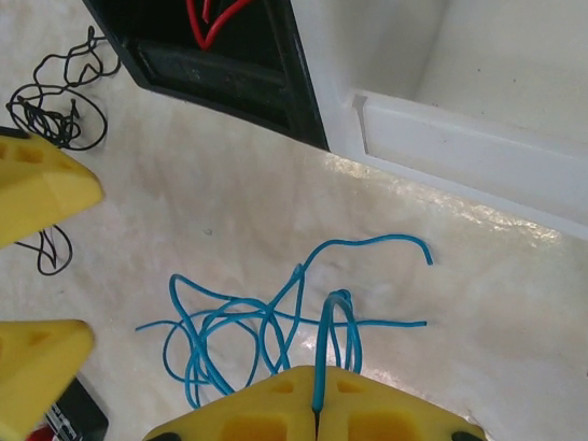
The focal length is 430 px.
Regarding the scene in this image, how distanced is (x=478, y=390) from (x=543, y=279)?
0.046m

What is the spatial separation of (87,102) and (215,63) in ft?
0.586

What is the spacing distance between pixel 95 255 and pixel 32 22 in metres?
0.209

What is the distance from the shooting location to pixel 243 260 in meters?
0.212

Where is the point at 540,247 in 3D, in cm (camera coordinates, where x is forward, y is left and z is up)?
(13.6, -8.2, -0.9)

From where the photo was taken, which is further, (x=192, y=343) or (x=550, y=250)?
(x=192, y=343)

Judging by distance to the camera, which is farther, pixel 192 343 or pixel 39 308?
pixel 39 308

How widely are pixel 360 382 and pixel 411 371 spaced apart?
9.2 cm

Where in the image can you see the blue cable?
(257,326)

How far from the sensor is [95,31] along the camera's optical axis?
29.7 cm

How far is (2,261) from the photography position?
1.236 ft

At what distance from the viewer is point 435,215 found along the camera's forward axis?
0.515 ft

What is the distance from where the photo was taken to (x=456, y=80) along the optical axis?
15.1 cm

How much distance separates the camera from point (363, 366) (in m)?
0.173

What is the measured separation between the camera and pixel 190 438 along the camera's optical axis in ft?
0.204

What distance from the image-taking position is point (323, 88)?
0.125 metres

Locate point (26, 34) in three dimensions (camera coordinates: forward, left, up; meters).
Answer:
(0.357, 0.220, 0.153)

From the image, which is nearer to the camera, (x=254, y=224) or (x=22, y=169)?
(x=22, y=169)
